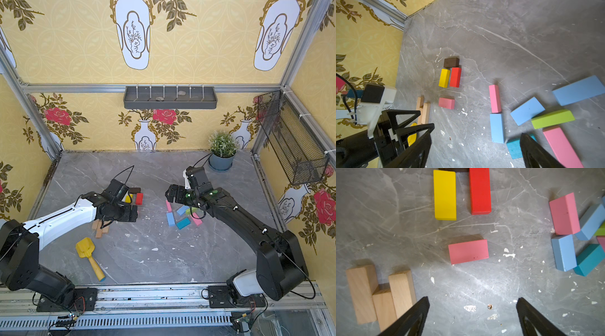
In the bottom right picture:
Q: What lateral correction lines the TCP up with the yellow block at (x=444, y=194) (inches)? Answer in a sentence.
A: The TCP must translate sideways to align with the yellow block at (x=444, y=194), by 1.5 inches left.
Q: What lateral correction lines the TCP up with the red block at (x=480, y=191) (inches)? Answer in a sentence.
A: The TCP must translate sideways to align with the red block at (x=480, y=191), by 0.5 inches right.
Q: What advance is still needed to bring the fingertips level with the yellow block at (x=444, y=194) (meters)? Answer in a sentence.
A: The yellow block at (x=444, y=194) lies ahead of the gripper tips, along the gripper axis, by 0.088 meters.
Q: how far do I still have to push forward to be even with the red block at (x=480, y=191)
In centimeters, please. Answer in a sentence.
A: The gripper's remaining advance to be level with the red block at (x=480, y=191) is 9.8 centimeters.
